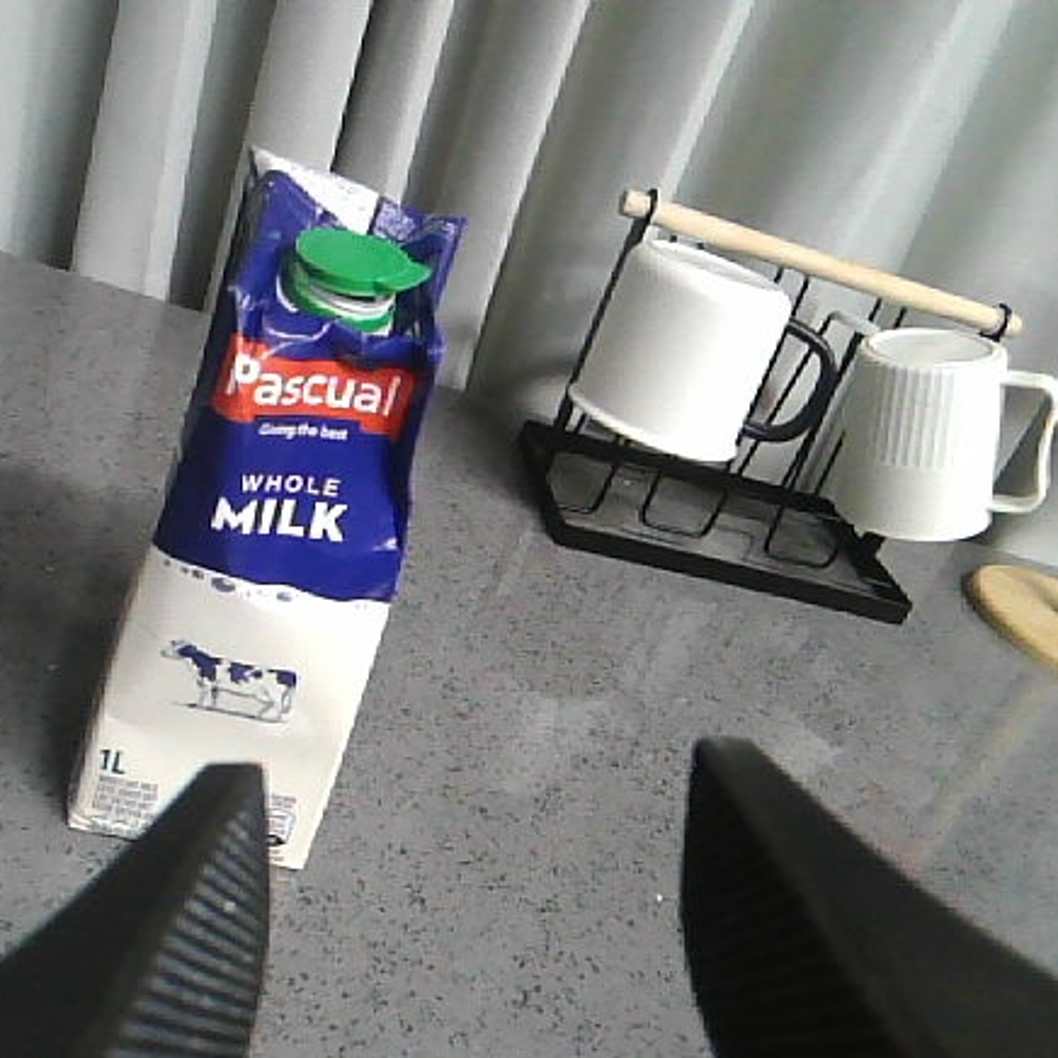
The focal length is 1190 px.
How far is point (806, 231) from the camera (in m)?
0.760
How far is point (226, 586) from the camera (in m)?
0.316
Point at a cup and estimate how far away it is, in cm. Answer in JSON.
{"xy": [925, 387], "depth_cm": 62.4}
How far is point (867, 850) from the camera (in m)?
0.093
